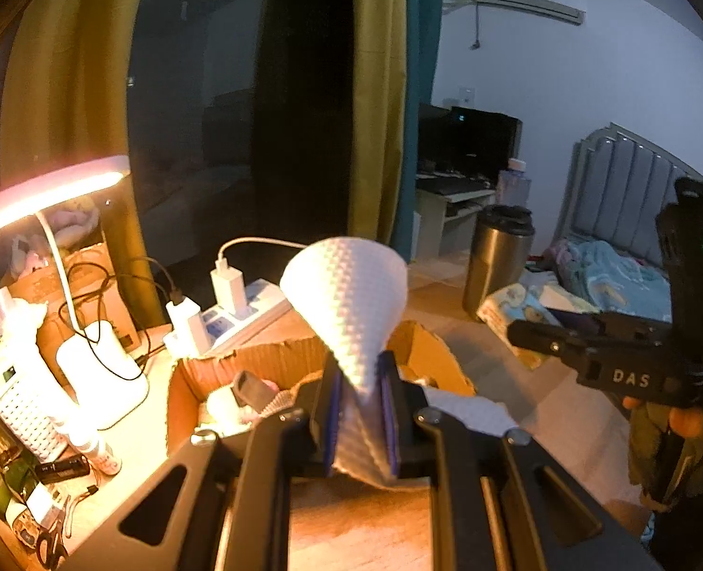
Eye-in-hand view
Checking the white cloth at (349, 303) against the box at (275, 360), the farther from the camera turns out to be the box.
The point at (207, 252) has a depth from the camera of 26 inches.
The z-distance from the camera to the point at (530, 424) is 10 inches.
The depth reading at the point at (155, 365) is 12 inches.
